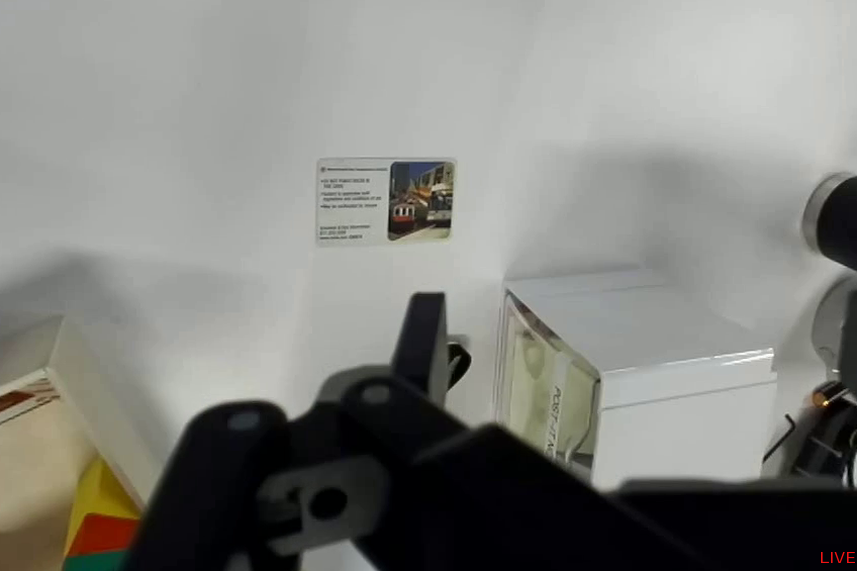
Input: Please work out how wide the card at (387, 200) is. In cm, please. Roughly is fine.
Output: 5 centimetres.
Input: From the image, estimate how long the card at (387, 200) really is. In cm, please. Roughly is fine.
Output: 8 centimetres.
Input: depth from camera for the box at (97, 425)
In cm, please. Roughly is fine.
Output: 38 centimetres.
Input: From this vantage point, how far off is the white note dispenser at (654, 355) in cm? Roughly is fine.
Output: 40 centimetres.
